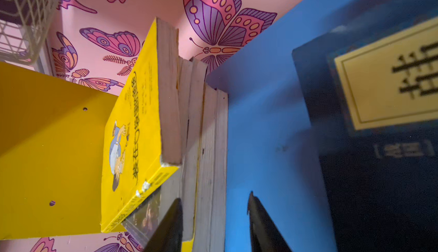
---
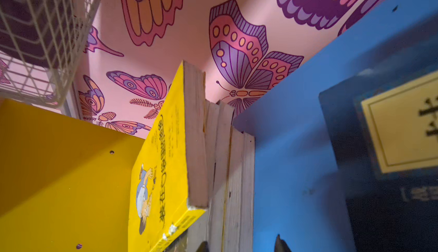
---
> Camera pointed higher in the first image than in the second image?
No.
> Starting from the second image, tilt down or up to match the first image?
Down.
